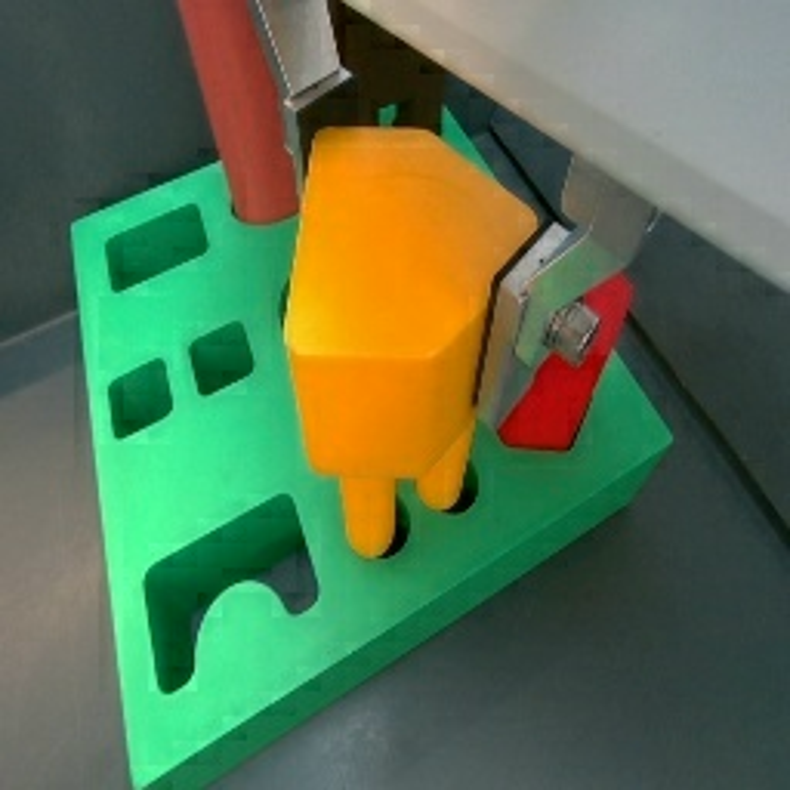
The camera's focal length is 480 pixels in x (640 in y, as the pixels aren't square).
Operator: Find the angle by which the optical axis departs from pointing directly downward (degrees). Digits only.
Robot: 33
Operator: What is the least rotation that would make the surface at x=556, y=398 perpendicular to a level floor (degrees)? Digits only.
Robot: 1
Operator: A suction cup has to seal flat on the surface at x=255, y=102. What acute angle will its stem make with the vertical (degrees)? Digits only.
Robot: 89
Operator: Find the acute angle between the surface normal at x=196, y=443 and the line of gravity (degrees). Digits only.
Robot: 1
